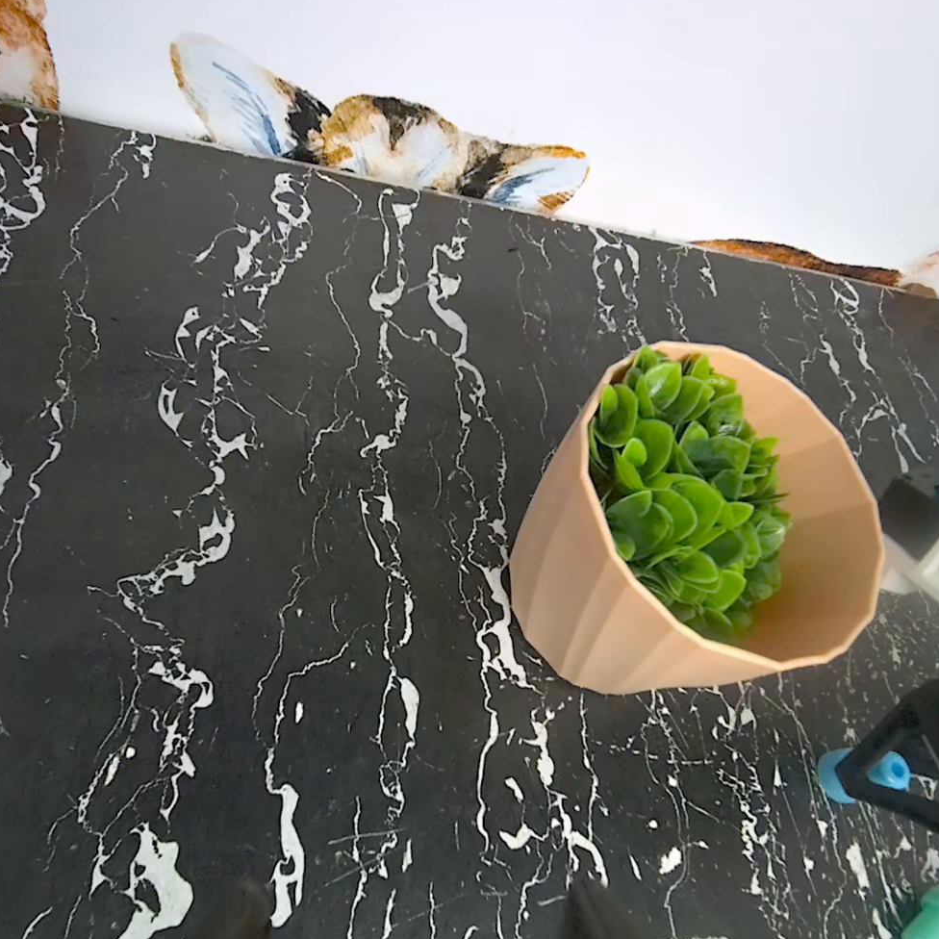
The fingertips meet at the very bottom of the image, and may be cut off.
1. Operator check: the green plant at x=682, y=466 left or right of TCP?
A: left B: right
B
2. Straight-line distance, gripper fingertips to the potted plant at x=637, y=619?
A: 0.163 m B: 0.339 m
A
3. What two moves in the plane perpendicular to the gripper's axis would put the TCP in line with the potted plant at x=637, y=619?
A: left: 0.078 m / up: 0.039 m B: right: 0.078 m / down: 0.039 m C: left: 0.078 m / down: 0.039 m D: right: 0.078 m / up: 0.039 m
B
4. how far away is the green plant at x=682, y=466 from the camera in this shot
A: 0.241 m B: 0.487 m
A
